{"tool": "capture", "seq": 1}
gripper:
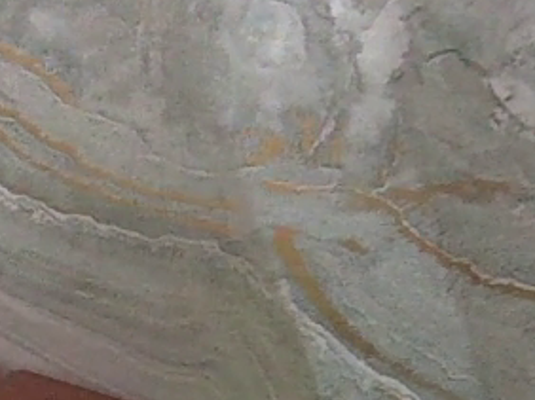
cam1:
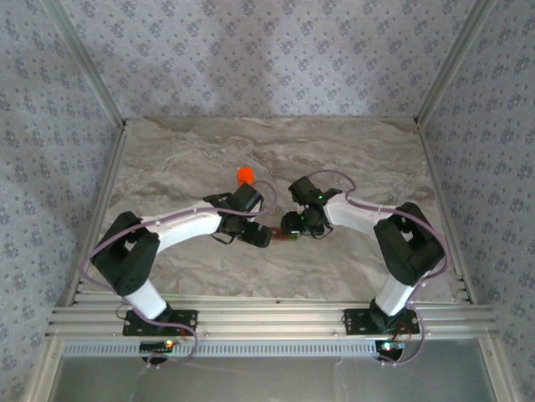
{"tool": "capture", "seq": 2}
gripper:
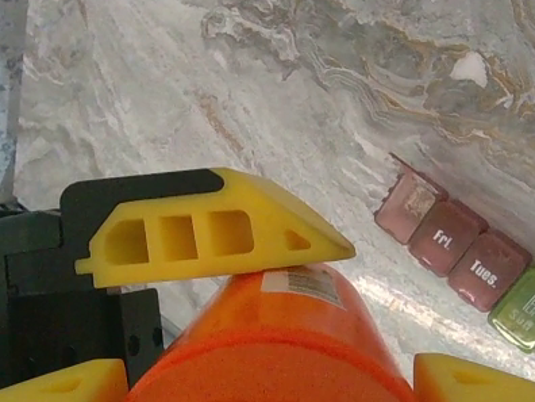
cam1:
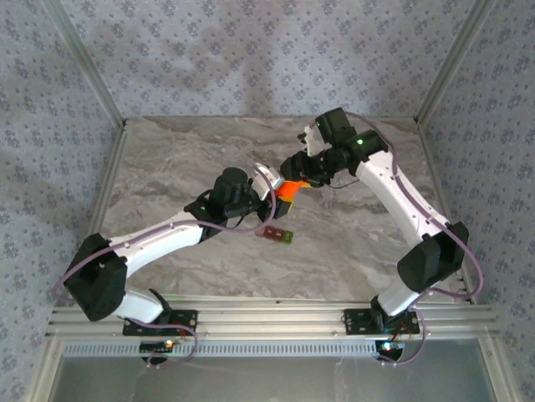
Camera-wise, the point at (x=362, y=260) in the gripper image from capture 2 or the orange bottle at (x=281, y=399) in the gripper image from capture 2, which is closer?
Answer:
The orange bottle at (x=281, y=399) in the gripper image from capture 2.
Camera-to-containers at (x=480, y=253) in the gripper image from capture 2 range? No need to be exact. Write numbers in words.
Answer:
Twenty-nine centimetres.
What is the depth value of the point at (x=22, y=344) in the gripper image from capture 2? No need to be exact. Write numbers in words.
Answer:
Thirteen centimetres.
